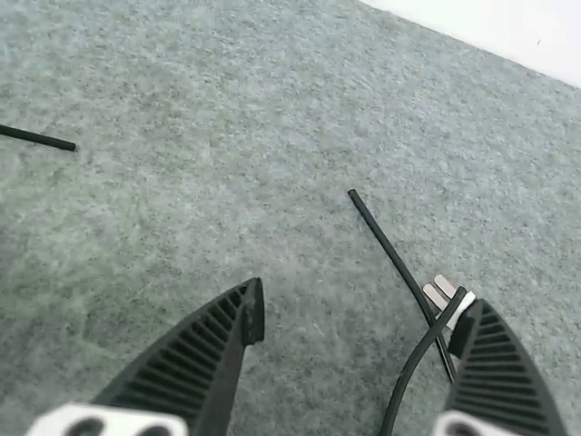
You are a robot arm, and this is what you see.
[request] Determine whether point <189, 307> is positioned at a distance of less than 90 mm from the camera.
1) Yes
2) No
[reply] 2
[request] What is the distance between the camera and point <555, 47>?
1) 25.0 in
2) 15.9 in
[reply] 2
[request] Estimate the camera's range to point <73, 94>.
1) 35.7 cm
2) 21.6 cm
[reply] 2
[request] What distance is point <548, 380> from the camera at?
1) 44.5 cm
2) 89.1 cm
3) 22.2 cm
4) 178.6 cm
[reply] 3
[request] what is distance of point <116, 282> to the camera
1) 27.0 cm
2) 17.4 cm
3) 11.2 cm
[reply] 2
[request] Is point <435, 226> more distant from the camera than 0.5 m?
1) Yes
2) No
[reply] 2
